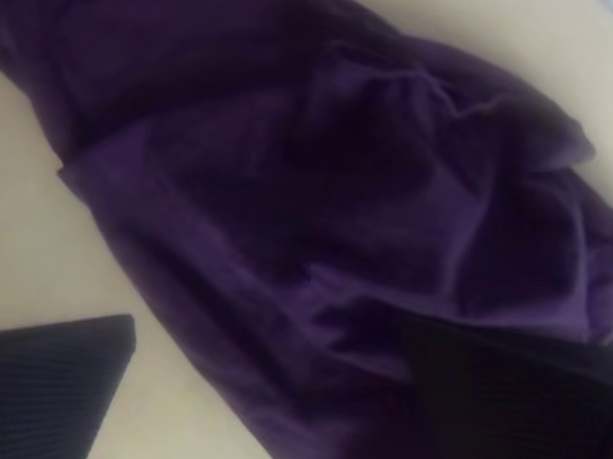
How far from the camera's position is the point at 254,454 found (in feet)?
0.644

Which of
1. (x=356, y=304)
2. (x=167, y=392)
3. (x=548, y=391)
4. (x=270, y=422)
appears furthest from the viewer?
(x=167, y=392)

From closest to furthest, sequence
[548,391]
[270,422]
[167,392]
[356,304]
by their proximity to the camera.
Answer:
[548,391] < [356,304] < [270,422] < [167,392]

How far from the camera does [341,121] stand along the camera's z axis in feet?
0.509

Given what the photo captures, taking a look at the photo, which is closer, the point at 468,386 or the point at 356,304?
the point at 468,386

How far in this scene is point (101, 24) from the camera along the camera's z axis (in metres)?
0.176

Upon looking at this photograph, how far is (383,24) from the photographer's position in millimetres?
211

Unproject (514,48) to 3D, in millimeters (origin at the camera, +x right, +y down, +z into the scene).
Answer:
(127, -107, 220)

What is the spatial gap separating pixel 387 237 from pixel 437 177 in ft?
0.104

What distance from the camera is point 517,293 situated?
149 millimetres

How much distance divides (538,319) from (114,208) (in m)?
0.173

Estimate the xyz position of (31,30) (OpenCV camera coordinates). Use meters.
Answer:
(-0.165, -0.121, 0.201)

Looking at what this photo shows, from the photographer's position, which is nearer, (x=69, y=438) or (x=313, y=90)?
(x=69, y=438)

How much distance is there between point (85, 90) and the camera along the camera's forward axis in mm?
174

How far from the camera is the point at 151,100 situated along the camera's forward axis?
16.5cm

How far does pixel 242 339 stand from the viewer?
0.152 meters

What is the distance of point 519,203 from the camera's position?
0.163m

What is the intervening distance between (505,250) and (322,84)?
96 mm

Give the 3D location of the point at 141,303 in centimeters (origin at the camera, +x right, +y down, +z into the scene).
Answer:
(-8.3, 3.8, 20.6)

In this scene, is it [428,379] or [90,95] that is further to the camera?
[90,95]

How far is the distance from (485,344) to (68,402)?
83 mm

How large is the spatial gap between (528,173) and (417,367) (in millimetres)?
112
